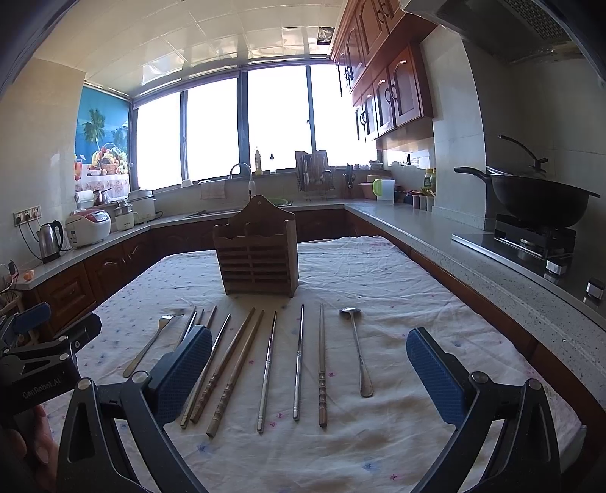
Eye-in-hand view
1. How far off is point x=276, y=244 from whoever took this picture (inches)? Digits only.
15.8
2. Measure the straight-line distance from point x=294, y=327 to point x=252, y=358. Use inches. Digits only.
3.4
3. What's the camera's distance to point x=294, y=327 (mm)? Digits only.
334
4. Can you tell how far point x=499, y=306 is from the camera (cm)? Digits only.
26.2
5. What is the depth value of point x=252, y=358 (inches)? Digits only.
10.6
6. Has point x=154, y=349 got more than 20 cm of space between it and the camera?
Yes
